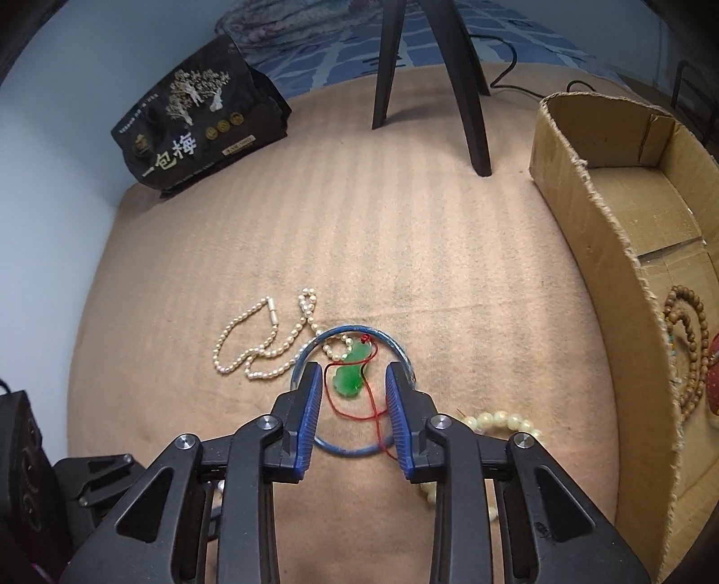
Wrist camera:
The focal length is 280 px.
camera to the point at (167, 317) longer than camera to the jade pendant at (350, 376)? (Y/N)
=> Y.
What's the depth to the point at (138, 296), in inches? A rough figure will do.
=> Approximately 10 inches.
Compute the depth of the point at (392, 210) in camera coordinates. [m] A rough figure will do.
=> It's 0.18 meters away.
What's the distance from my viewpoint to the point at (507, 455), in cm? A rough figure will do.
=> Roughly 6 centimeters from the viewpoint.
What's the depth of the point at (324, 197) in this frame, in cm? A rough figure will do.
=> The point at (324, 197) sits about 20 centimeters away.
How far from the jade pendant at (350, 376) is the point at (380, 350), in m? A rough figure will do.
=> Somewhere around 0.02 meters.
